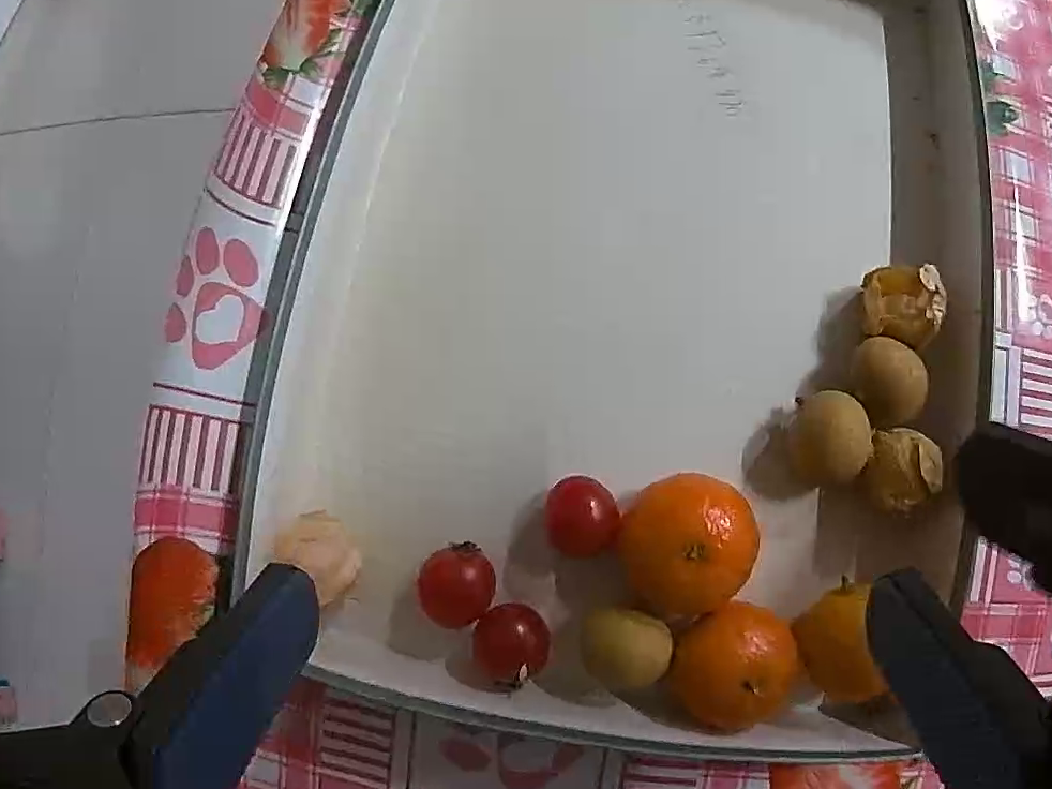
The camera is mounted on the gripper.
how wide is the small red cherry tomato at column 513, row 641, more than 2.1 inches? No
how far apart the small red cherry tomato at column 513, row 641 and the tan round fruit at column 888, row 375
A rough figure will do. 5 inches
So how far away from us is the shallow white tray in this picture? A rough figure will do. I'd estimate 9 inches.
